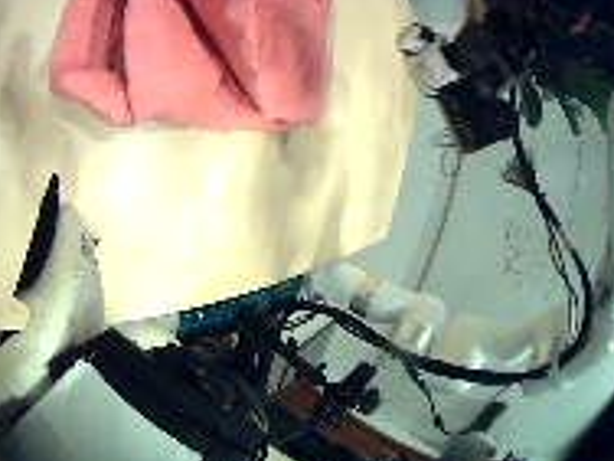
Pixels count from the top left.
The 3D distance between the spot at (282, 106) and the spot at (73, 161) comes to 20.5 centimetres.
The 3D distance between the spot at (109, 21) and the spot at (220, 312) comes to 46.0 centimetres.
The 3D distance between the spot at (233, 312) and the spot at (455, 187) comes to 113.3 centimetres.
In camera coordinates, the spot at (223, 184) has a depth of 27.3 centimetres.
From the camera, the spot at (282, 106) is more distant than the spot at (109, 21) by 13.0 centimetres.
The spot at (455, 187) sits 114.5 centimetres from the camera.
